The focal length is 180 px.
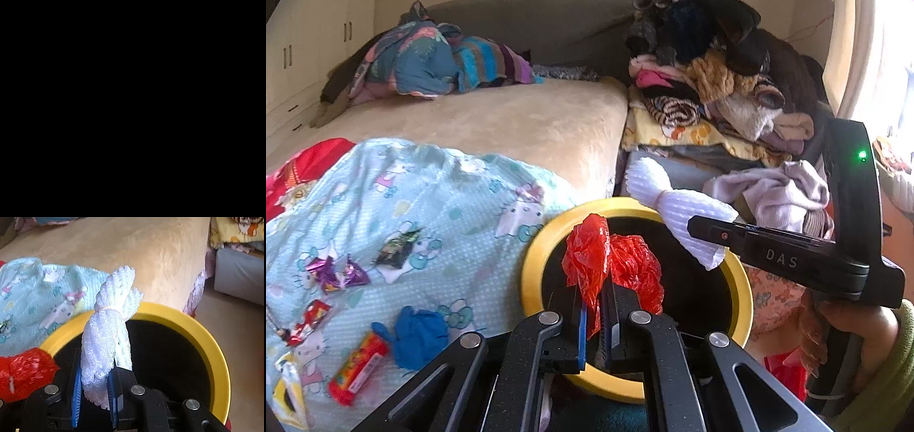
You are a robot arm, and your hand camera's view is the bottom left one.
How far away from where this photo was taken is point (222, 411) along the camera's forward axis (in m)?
0.150

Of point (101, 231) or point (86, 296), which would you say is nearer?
point (86, 296)

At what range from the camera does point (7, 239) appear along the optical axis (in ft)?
3.997

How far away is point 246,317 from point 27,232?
68.18 inches

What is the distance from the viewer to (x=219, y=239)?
2.270 feet

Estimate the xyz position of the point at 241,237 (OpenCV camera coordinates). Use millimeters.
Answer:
(502, -354, 616)

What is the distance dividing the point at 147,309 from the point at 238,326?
0.691 metres

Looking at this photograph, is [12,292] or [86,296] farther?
[12,292]

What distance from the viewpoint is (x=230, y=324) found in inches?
30.35

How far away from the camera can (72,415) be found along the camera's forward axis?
63 millimetres

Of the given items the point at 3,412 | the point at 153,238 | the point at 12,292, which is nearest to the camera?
the point at 3,412

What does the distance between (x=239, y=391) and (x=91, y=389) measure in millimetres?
685

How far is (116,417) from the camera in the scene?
0.070 m

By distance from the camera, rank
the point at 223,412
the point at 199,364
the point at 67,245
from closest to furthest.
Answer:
the point at 223,412 < the point at 199,364 < the point at 67,245

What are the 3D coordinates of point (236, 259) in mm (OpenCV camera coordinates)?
(488, -275, 682)

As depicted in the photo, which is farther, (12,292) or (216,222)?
(216,222)

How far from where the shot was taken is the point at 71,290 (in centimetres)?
35.1

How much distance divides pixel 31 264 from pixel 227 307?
909 mm

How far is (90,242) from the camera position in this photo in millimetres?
591

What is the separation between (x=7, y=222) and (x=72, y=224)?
85.1 centimetres

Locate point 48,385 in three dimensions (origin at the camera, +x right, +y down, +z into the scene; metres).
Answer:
(-0.038, 0.030, 0.076)

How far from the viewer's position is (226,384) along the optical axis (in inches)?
6.54

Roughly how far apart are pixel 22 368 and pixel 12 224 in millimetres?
1701
